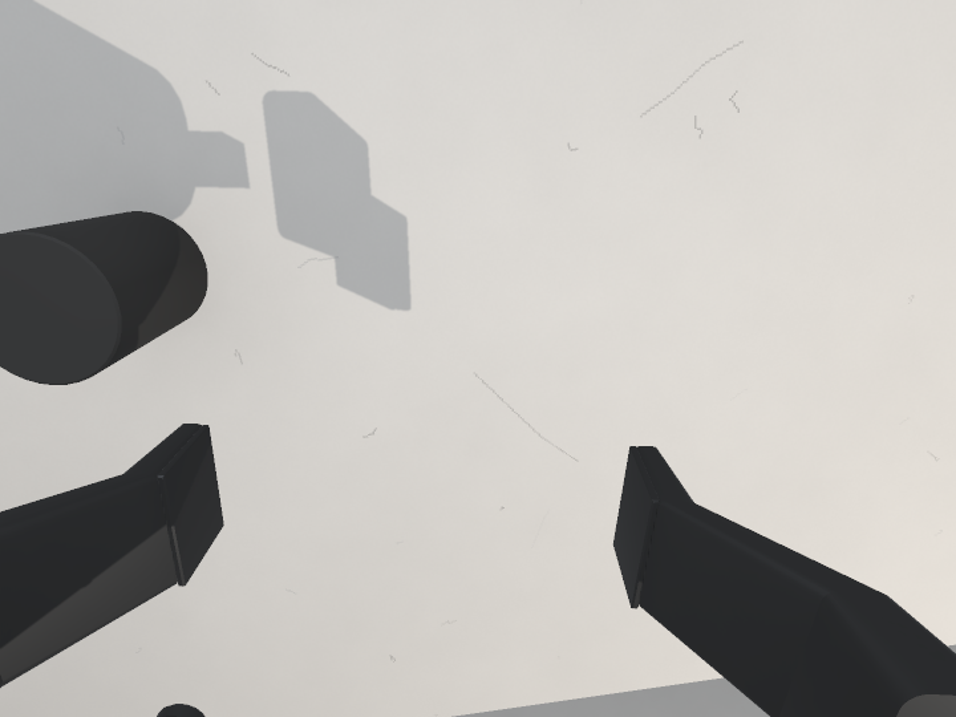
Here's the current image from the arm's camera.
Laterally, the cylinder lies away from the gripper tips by 0.069 m left.
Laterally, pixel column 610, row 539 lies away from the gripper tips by 0.055 m right.
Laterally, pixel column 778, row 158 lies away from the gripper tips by 0.093 m right.
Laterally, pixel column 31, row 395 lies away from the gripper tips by 0.125 m left.
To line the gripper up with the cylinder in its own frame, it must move 0.032 m up.
